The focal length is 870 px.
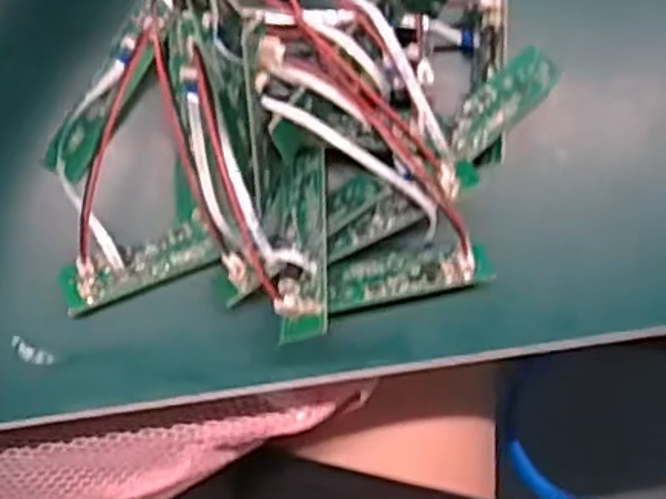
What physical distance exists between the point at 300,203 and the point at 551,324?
131 millimetres

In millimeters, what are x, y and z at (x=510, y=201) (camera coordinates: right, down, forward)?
(81, -21, 398)

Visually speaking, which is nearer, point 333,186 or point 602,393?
point 333,186

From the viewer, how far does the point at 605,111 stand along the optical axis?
1.337 feet

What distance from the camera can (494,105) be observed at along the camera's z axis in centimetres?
37.2

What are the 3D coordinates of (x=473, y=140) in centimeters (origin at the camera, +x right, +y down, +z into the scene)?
(6.0, -4.6, 37.3)

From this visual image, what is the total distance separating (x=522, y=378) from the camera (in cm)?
62.9

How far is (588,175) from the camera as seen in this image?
1.338 ft

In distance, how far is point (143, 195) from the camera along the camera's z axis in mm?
407

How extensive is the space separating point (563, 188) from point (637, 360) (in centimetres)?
25.1

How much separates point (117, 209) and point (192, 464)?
0.415ft

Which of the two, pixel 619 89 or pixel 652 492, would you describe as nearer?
pixel 619 89

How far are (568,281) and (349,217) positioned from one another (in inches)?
4.36

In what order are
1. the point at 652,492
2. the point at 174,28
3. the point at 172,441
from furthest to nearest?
the point at 652,492 → the point at 172,441 → the point at 174,28

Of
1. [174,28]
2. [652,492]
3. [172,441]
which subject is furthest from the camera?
[652,492]

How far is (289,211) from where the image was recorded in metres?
0.363

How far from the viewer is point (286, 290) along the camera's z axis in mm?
344

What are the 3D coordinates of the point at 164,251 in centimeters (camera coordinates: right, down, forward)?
(-7.0, 0.1, 36.2)

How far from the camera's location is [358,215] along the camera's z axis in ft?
1.195

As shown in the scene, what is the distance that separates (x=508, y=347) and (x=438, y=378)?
0.384 ft

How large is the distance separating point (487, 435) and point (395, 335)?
17.9 cm

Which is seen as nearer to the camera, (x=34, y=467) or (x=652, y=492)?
(x=34, y=467)

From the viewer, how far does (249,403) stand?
40.2cm
